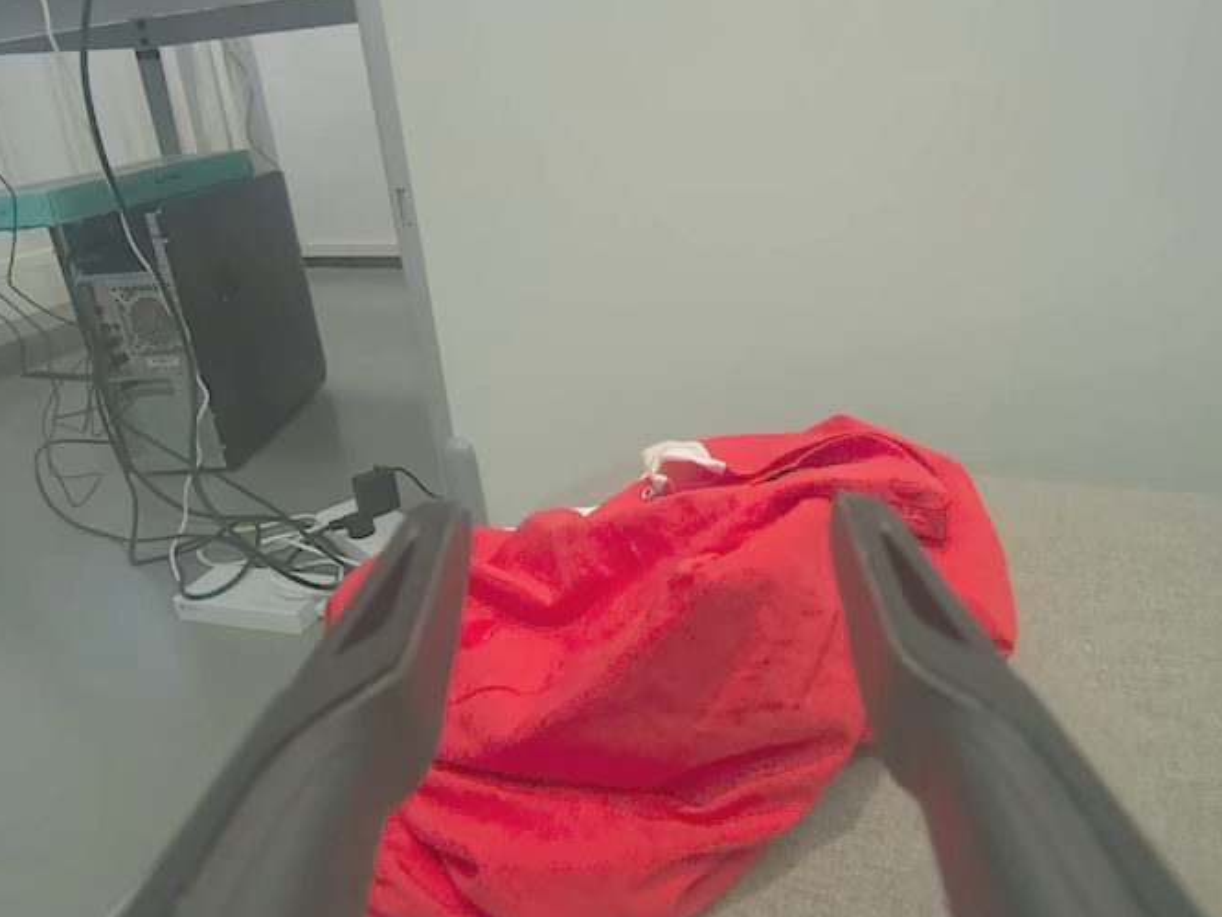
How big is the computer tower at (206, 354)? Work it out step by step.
Physical span ≈ 47.8 cm
Endpoints: (166, 199), (235, 466)
Span in pixels = √((235 - 166)² + (466 - 199)²) = 276 px
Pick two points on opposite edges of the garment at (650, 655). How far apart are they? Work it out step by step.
Physical span ≈ 12.8 cm
Endpoints: (593, 512), (738, 877)
Span in pixels = √((738 - 593)² + (877 - 512)²) = 393 px
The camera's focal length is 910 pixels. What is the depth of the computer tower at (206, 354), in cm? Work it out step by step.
Depth = focal length × physical span / span in pixels = 910 × 47.8 / 276 = 157.6 cm
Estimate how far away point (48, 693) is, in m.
1.052
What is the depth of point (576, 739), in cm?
25.0
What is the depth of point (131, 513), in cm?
149.0
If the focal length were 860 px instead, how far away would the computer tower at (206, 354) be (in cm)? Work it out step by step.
Depth = focal length × physical span / span in pixels = 860 × 47.8 / 276 = 148.9 cm
